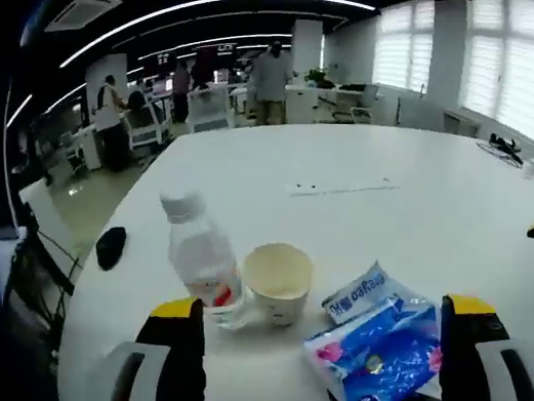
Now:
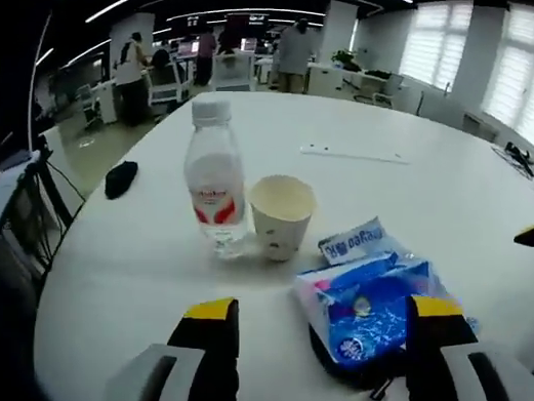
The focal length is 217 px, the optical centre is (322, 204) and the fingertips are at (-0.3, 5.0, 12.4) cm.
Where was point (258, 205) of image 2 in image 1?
[255, 287]
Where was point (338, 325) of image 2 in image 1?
[354, 386]
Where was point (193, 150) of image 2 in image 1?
[174, 239]
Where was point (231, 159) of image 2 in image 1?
[217, 247]
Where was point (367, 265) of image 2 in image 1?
[374, 318]
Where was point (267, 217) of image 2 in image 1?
[265, 297]
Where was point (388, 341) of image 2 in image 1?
[403, 388]
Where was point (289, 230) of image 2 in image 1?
[290, 305]
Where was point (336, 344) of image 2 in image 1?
out of view
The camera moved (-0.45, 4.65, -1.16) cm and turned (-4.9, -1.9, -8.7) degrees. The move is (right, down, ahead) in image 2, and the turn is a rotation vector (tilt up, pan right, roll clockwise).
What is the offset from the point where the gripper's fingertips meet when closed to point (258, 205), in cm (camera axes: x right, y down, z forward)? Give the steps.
Match in image 1: (255, 287)
Lens distortion: too large to triangulate
Estimated depth: about 19.9 cm
Right of the camera = (x - centre x) * depth / focal length = (258 - 322) * 19.9 / 217 = -5.9 cm
Down from the camera = (y - centre y) * depth / focal length = (205 - 204) * 19.9 / 217 = 0.1 cm
From the fingertips = (right, down, depth) - fingertips = (-5.9, 0.1, 19.9) - (-0.3, 5.0, 12.4) = (-5.6, -4.9, 7.5) cm
Between the fingers? no
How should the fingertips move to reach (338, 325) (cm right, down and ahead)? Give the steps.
Match in image 1: (354, 386)
Lens distortion: too large to triangulate
Estimated depth: about 15.9 cm
Right of the camera: about 1.4 cm
Down from the camera: about 10.0 cm
From the fingertips = (right, down, depth) - fingertips = (1.4, 10.0, 15.9) - (-0.3, 5.0, 12.4) = (1.7, 5.0, 3.5) cm
Between the fingers? no
